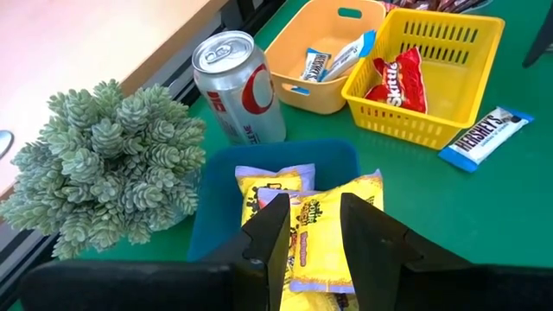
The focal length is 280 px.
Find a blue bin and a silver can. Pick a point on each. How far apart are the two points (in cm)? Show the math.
Blue bin: at (216, 187), depth ≈ 24.2 cm
Silver can: at (238, 86), depth ≈ 22.4 cm
Gap across the image ≈ 8.5 cm
Depth gap = 24.2 − 22.4 = 1.8 cm
Total distance = √(gap across the image² + depth gap²) = √(8.5² + 1.8²) = 8.7 cm
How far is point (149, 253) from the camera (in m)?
0.280
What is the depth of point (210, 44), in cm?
24.1
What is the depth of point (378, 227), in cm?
7.4
